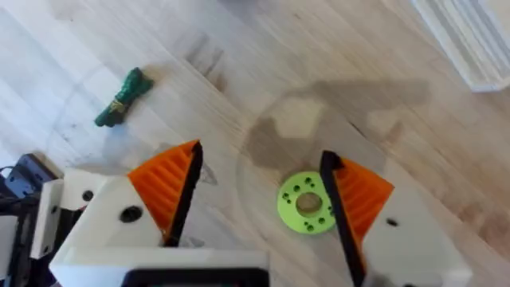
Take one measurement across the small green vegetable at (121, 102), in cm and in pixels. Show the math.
Physical size ~ 9.9 cm
Edge pixels: (102, 126), (145, 74)
Size in pixels = sqrt((145 - 102)**2 + (126 - 74)**2) = 67 px
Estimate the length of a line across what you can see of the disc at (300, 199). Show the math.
Physical size ~ 8.7 cm
Edge pixels: (292, 176), (314, 234)
Size in pixels = sqrt((314 - 292)**2 + (234 - 176)**2) = 62 px
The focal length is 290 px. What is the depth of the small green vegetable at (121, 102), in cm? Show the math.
Depth = focal length * physical size / size in pixels = 290 * 9.9 / 67 = 42.9 cm
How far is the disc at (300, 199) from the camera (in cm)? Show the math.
Depth = focal length * physical size / size in pixels = 290 * 8.7 / 62 = 40.7 cm
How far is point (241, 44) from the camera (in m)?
0.409
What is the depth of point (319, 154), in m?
0.410
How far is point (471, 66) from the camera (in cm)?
35.9
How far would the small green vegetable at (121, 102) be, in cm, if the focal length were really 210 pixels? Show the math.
Depth = focal length * physical size / size in pixels = 210 * 9.9 / 67 = 31.0 cm
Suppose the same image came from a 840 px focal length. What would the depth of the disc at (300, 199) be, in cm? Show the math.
Depth = focal length * physical size / size in pixels = 840 * 8.7 / 62 = 117.9 cm
